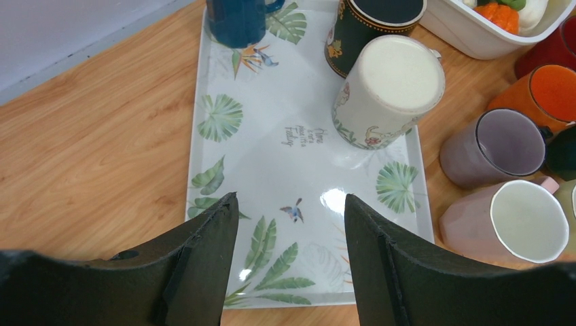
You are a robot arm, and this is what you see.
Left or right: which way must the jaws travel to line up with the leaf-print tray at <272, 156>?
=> left
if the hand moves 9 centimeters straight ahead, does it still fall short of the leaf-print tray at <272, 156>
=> yes
